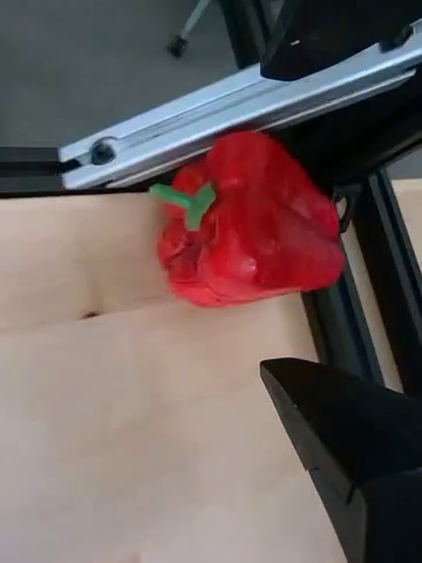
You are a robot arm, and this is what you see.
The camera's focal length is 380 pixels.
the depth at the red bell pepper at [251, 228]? about 0.141 m
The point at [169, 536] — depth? about 0.159 m
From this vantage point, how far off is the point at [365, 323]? about 0.211 m
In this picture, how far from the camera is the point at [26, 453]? about 0.143 m
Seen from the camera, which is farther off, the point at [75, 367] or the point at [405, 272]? the point at [405, 272]
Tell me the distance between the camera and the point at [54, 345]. about 0.154 m
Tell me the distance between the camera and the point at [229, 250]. about 0.141 m
